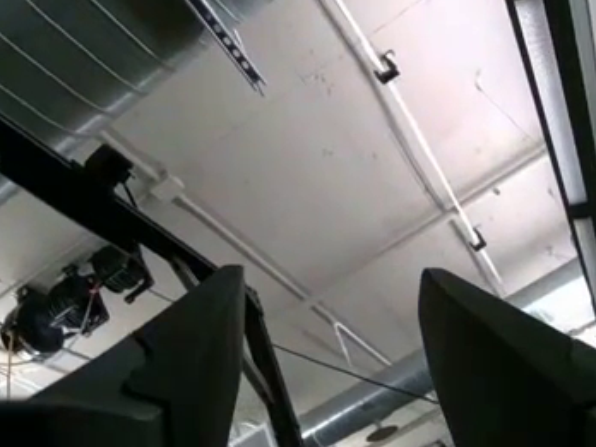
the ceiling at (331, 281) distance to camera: 11 feet
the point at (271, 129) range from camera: 8 feet
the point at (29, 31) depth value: 5 feet
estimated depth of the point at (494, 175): 10 feet
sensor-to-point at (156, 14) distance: 5 feet
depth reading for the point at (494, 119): 9 feet
